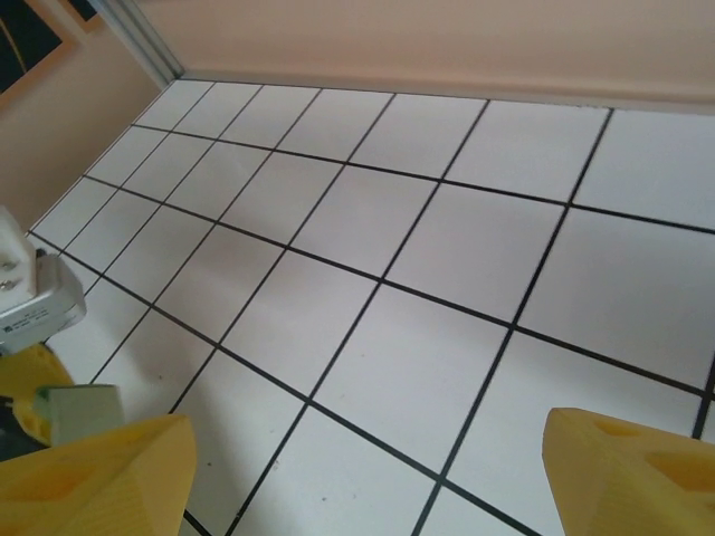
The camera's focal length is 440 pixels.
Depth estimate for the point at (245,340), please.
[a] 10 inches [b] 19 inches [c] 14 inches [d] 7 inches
[c]
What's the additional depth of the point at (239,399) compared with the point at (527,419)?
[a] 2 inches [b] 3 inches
[b]
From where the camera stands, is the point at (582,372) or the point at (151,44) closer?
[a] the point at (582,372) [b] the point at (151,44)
[a]
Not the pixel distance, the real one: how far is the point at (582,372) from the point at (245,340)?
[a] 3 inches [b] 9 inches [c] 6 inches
[b]
